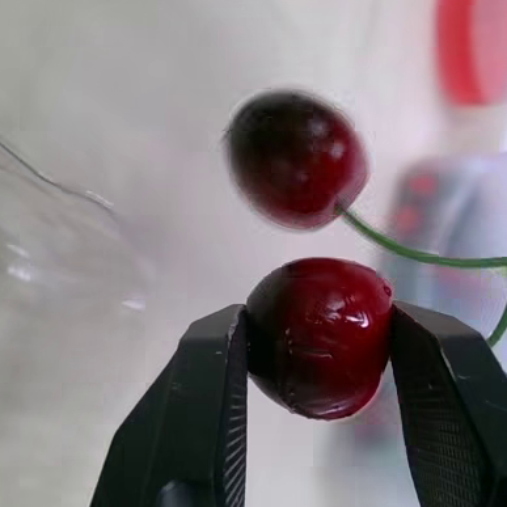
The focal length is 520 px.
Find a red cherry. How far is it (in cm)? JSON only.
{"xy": [319, 311], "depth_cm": 9.0}
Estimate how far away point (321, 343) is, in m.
0.09
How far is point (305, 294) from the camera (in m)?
0.09
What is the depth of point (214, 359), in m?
0.07
